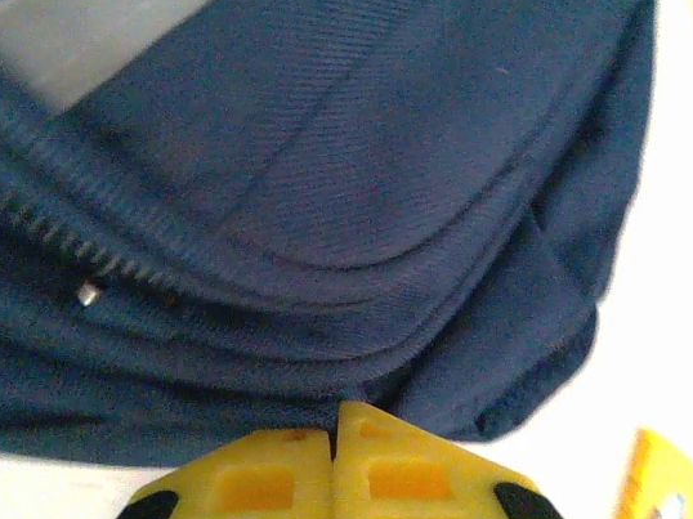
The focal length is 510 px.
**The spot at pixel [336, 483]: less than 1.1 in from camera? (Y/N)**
N.

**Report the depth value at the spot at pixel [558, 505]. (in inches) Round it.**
13 in.

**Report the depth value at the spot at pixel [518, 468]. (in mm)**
283 mm.

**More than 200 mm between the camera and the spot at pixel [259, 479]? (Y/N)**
N.

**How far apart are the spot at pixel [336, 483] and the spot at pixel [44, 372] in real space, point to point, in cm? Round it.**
6 cm.

